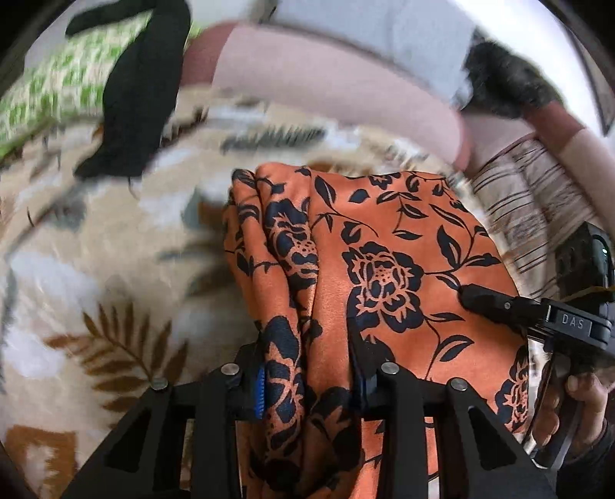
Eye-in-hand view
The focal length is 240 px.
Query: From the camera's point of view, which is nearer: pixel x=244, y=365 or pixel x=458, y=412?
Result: pixel x=458, y=412
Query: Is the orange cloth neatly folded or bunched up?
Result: bunched up
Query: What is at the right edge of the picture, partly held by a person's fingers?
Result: a black handheld gripper device
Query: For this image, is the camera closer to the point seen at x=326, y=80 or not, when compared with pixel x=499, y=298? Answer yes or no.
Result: no
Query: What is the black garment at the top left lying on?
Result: a green and white patterned cushion
